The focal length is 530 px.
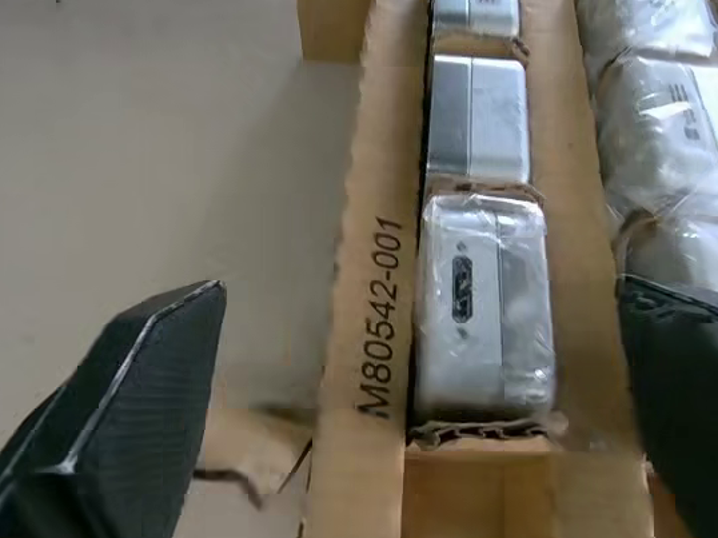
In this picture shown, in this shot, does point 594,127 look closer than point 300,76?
Yes

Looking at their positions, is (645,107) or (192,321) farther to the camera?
(645,107)

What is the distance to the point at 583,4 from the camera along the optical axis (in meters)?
0.150

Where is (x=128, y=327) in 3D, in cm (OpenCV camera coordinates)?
(-3.1, 0.8, 7.2)

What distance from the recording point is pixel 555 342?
0.102m

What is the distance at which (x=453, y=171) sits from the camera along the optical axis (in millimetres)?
113

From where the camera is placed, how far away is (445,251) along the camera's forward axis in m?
0.102

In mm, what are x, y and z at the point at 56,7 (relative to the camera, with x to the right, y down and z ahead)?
(-115, -100, 200)

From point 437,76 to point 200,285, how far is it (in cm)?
7.5

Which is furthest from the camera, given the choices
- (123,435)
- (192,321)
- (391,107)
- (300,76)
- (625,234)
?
(300,76)

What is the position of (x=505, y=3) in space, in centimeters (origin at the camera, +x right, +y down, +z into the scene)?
(4.0, -7.2, 14.0)

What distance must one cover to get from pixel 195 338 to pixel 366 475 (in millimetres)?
37

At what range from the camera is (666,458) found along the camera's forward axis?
0.078 metres

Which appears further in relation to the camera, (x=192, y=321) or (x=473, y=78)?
(x=473, y=78)

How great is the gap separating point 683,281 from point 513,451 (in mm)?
45

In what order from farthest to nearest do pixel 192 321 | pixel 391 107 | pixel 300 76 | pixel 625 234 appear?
pixel 300 76 > pixel 391 107 > pixel 625 234 > pixel 192 321

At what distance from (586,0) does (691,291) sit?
107 mm

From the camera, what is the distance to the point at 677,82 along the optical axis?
12.1cm

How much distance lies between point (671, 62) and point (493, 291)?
7.9 cm

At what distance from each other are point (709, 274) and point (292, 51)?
0.507 ft

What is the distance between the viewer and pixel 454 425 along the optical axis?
0.090m

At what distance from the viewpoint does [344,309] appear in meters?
0.105

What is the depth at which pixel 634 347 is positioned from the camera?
9.1 cm
